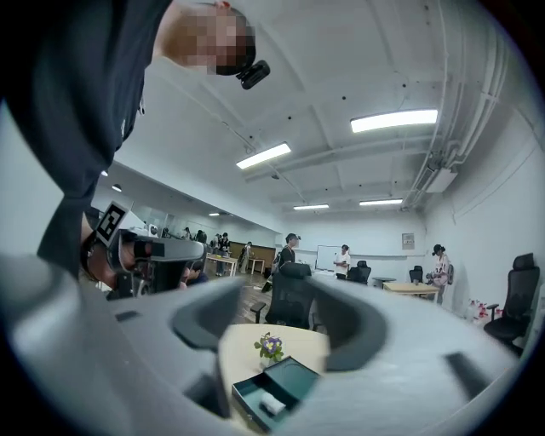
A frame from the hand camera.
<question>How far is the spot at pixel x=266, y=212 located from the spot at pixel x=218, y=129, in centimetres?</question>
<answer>Around 345.2 cm.</answer>
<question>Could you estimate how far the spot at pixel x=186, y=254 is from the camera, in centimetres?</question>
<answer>I'd say 16.1 cm.</answer>
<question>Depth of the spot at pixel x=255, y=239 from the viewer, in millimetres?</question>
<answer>Its depth is about 6519 mm.</answer>
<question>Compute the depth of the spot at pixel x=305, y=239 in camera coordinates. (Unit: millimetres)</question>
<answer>5408 mm from the camera.</answer>
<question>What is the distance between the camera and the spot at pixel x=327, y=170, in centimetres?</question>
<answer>Its depth is about 346.2 cm.</answer>
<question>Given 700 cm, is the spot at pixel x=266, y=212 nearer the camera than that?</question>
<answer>yes</answer>
